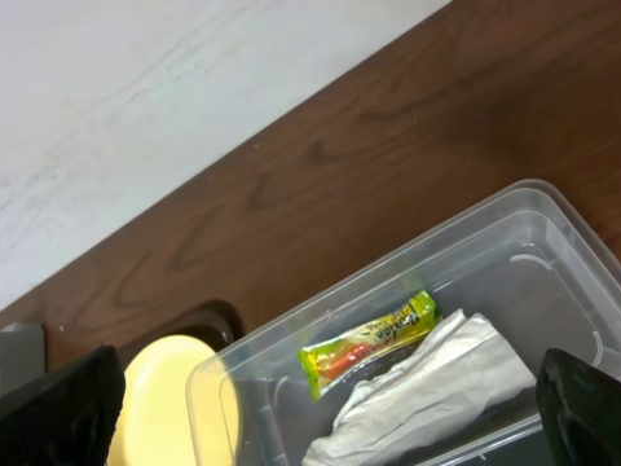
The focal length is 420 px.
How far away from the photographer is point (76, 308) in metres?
0.617

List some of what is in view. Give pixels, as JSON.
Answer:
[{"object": "clear tub", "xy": [615, 298]}]

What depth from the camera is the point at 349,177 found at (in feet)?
1.491

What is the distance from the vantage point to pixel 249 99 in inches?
19.39

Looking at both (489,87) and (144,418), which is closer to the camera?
(489,87)

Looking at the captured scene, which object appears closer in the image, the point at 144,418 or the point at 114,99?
the point at 114,99

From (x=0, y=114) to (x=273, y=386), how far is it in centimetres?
38.1

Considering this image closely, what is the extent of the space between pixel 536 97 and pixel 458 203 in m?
0.122

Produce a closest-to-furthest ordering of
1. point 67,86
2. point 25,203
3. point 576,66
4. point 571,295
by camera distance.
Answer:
point 571,295
point 576,66
point 67,86
point 25,203

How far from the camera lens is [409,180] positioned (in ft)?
1.373

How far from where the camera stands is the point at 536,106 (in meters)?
0.377

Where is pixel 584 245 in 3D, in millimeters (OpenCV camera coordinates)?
(206, 9, 307)

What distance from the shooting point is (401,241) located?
40.4 centimetres

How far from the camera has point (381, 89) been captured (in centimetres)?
46.9

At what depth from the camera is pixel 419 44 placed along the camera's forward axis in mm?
461

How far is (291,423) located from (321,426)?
0.032 m

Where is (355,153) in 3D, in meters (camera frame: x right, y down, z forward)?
(0.050, -0.087, 0.460)

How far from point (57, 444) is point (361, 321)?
310 mm
